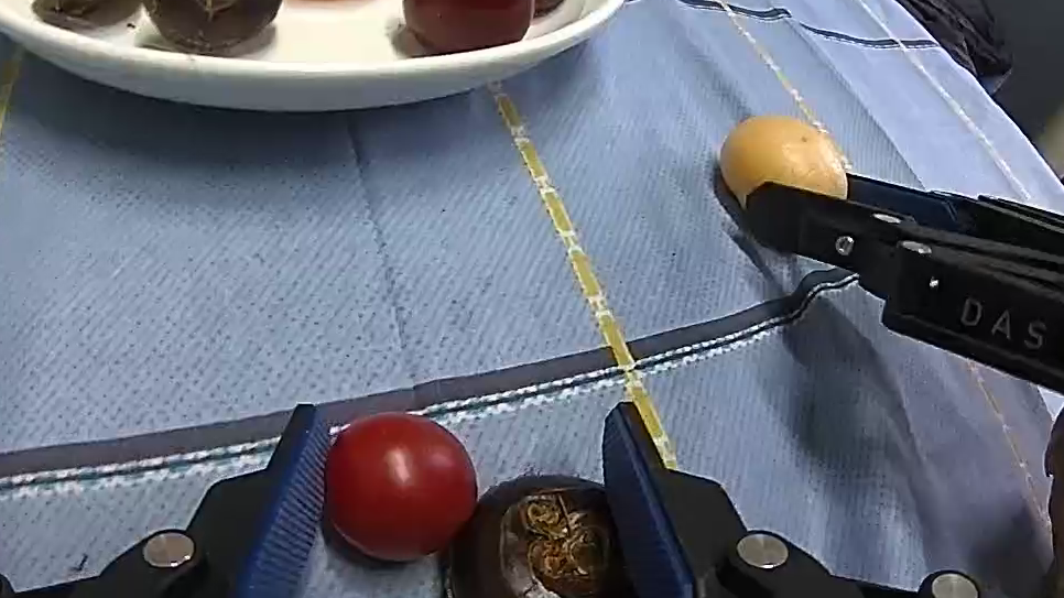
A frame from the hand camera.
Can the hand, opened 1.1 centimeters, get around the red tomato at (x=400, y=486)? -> No
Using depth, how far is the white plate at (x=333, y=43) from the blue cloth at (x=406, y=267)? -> 8.0 centimeters
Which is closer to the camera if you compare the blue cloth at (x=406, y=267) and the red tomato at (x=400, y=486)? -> The red tomato
